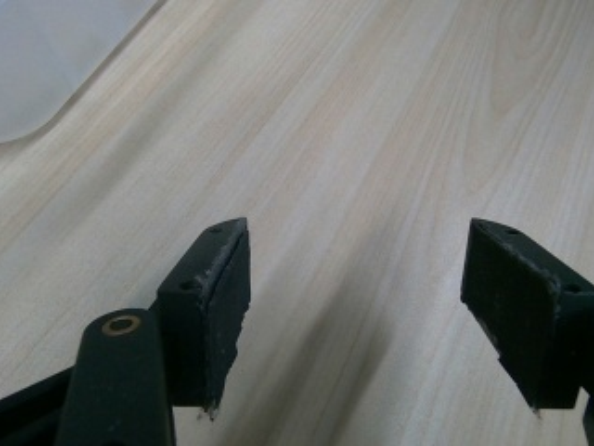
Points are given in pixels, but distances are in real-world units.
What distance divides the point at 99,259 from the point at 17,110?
55mm

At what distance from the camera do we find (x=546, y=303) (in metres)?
0.066

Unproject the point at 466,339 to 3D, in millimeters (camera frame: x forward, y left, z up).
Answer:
(132, -57, -39)

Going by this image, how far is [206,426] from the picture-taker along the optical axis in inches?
4.50

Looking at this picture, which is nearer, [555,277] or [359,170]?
[555,277]

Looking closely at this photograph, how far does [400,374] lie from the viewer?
125 mm

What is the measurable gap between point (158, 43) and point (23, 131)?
0.187 feet

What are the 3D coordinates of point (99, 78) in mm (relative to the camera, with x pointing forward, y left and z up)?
(148, 70, 51)

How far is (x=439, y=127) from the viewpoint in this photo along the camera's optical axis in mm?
160

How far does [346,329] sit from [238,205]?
5.4cm

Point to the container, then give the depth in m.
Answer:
(2, 64), 0.140 m

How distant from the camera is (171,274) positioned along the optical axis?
70mm

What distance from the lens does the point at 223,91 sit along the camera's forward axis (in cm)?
15.3

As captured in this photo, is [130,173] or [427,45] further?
[427,45]

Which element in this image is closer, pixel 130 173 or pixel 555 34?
pixel 130 173

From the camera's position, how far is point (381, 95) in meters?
0.162

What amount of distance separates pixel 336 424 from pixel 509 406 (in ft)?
0.190

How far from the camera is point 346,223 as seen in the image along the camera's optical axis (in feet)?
0.461
